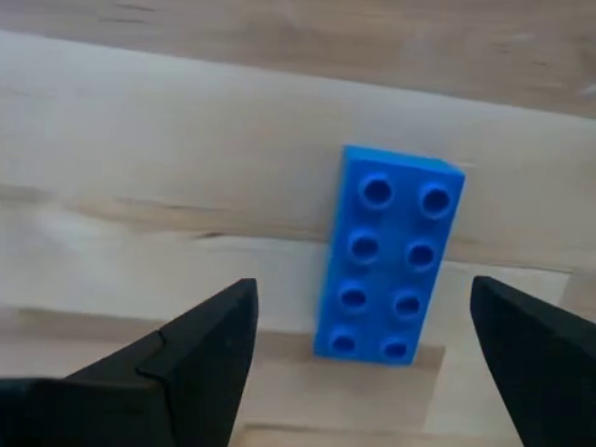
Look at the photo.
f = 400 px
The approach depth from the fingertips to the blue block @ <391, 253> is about 2.1 centimetres.
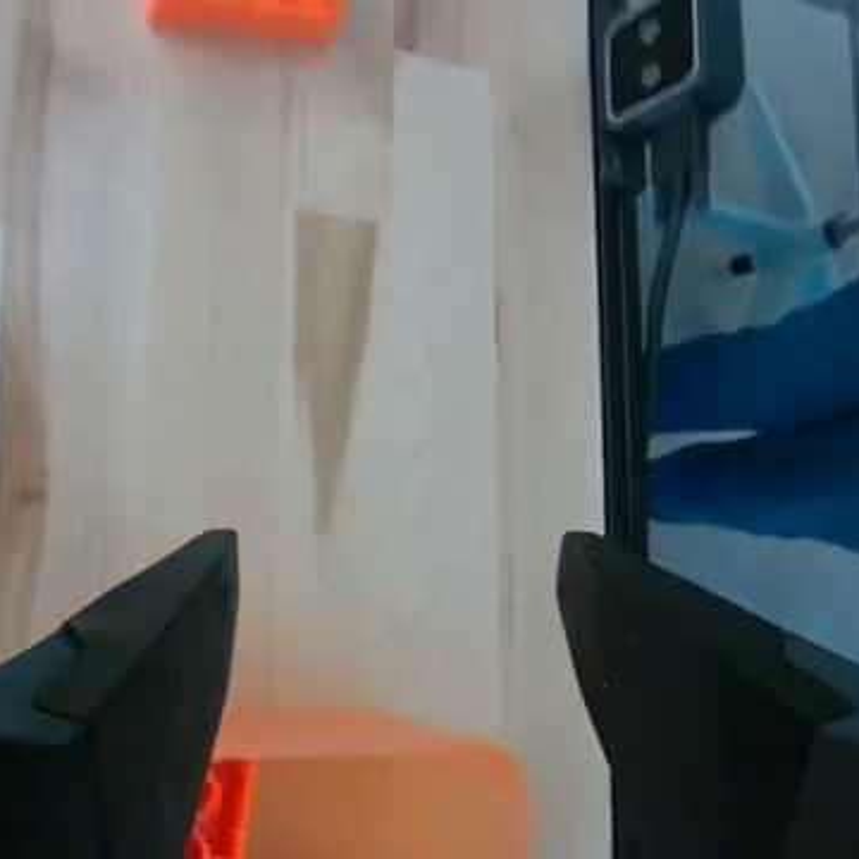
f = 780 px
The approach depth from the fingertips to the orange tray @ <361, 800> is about 11.1 centimetres.
